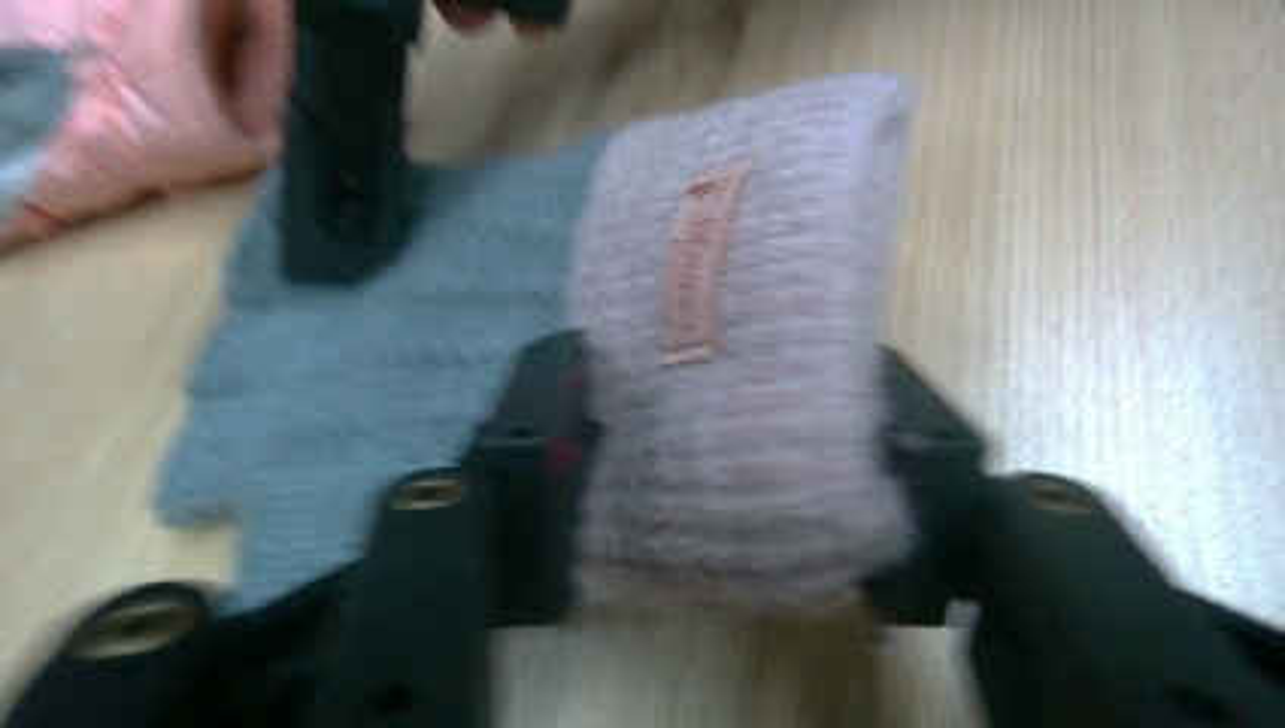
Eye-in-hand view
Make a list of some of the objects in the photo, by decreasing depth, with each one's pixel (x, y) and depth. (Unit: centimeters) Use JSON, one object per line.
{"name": "pink rolled cloth", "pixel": [162, 95], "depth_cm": 17.3}
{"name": "blue-gray cloth", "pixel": [307, 404], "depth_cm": 14.5}

